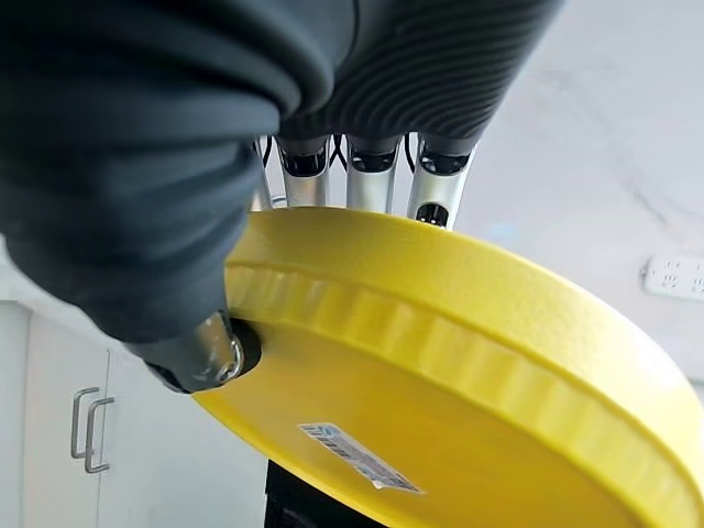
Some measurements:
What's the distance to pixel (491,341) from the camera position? 7.3 cm
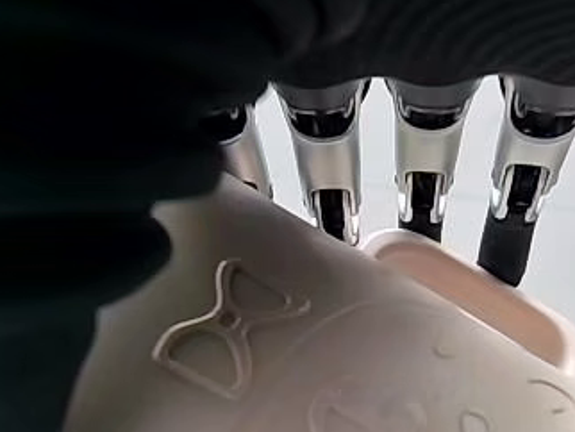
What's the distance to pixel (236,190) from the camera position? 10.6 cm
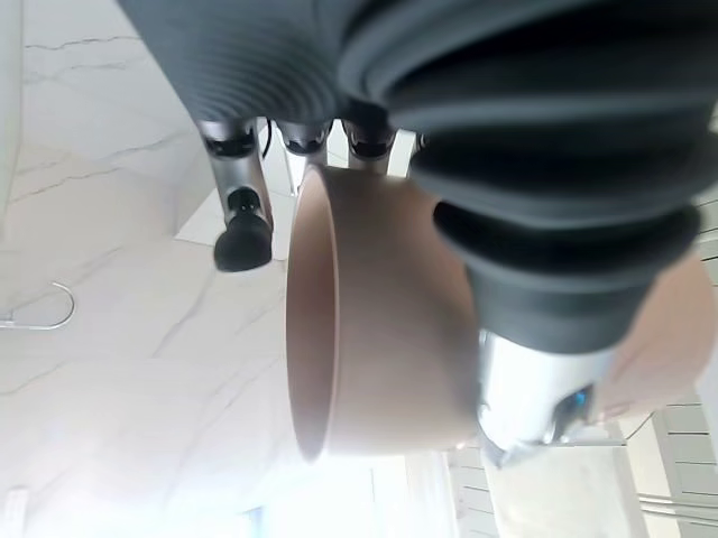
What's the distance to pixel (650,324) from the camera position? 9.8 cm
